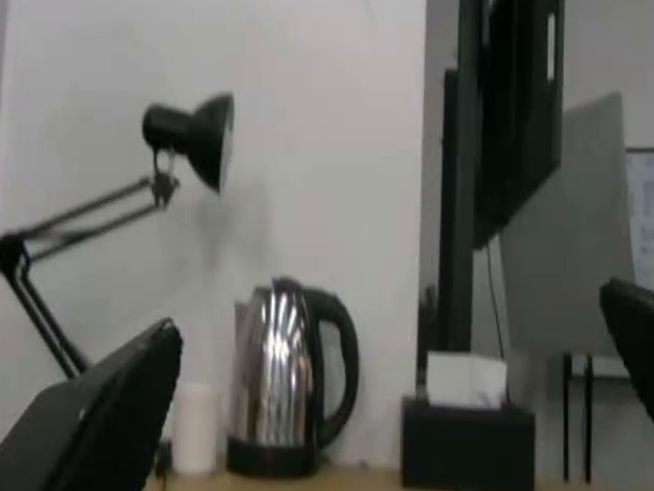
(1) Estimate the distance between the camera and pixel (306,81). Report lengths in centimetres.
Solution: Pixel (306,81) is at a depth of 94 cm.
(2) Looking at this photo, what's the depth of pixel (299,97) (centimetres)?
Solution: From where the picture was taken, pixel (299,97) is about 94 cm away.
(3) Looking at this photo, what's the depth of pixel (107,218) (centimetres)?
Solution: The estimated depth of pixel (107,218) from the camera is 98 cm.
(4) farther from camera: pixel (539,227) than pixel (14,277)?
Solution: Yes.
(5) the depth at pixel (340,454) (centimetres)?
Solution: The photo places pixel (340,454) at a depth of 88 cm.
(6) Is the camera more than 200 cm away from pixel (550,449)?
Solution: Yes.
(7) What distance separates pixel (539,227) from pixel (550,449) (centimetres)?
Solution: A string stretched from pixel (539,227) to pixel (550,449) would measure 134 cm.
(8) Using depth, how far is pixel (299,97) from pixel (14,277) (centimetres)?
Solution: Going straight from pixel (299,97) to pixel (14,277) covers 50 cm.
